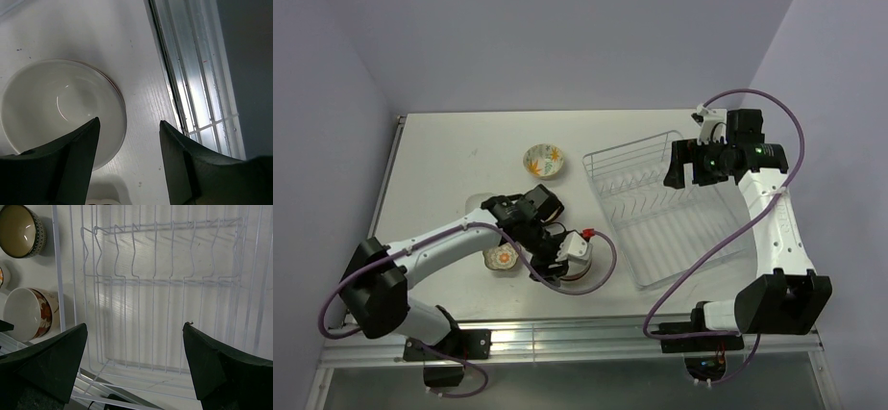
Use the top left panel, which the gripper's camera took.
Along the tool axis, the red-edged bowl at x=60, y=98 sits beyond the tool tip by 7.2 cm.
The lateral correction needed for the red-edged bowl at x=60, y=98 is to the left.
